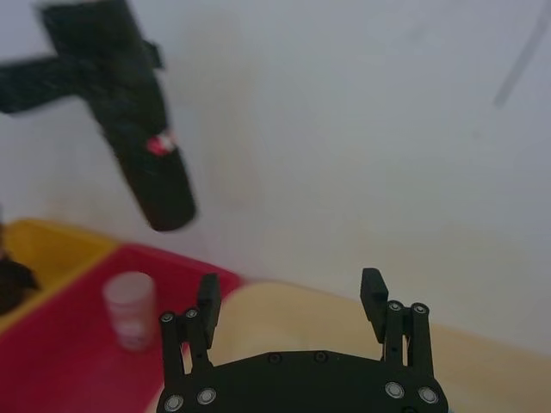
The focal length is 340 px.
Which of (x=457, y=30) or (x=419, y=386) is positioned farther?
(x=457, y=30)

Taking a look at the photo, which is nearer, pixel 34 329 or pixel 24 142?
pixel 34 329

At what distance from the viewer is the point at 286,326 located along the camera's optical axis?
1.322 feet

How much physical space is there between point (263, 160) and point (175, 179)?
121 millimetres

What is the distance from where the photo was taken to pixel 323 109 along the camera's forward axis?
302 millimetres

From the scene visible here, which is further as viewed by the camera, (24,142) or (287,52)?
(24,142)

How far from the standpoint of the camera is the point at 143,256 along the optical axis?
449mm

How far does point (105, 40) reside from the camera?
0.18 meters

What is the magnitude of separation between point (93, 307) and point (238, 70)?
33.1cm

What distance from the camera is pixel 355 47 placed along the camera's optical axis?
268mm

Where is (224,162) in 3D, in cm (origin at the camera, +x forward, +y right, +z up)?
(36.7, -5.7, 4.8)

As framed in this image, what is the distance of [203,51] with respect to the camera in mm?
319

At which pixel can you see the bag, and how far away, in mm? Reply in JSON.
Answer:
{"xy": [147, 146], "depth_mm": 224}

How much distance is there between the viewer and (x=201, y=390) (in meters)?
0.10

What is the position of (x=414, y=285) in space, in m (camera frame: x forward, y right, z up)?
(0.345, 0.141, -0.081)

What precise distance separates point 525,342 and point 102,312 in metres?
0.47

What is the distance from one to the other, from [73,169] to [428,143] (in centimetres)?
44.1

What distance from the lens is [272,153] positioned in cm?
34.1
